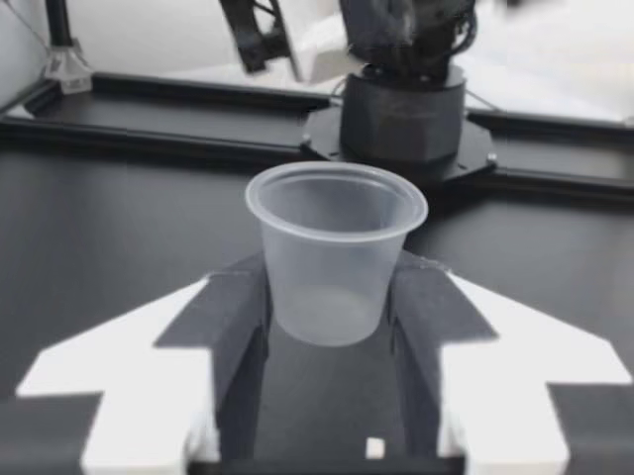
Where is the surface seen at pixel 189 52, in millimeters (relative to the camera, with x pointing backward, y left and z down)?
(-887, 206, -255)

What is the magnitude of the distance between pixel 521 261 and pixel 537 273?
0.018m

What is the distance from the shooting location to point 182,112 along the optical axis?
754 mm

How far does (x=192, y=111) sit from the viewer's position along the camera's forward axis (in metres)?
0.759

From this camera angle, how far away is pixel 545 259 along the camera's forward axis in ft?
1.686

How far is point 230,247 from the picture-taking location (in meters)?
0.503

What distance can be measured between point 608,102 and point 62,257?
0.721m

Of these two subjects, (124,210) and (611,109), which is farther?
(611,109)

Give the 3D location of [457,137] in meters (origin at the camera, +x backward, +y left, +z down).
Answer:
(-0.627, -0.119, -0.097)

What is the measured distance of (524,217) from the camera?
575mm

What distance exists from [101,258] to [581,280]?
37.0 centimetres

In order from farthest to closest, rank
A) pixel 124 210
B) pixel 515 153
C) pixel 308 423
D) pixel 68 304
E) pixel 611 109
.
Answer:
pixel 611 109 → pixel 515 153 → pixel 124 210 → pixel 68 304 → pixel 308 423

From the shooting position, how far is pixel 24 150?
0.641 metres

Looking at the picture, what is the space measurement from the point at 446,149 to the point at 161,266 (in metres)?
0.297

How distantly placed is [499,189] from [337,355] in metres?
0.294

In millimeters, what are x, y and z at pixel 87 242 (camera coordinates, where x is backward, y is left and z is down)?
(-501, 197, 7)

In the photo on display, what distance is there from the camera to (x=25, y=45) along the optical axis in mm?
751

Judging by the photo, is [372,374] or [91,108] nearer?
[372,374]

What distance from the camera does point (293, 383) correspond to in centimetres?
38.3

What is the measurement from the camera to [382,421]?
36.2 centimetres

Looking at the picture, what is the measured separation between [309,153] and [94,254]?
0.235 metres

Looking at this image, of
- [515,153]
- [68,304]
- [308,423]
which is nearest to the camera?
[308,423]
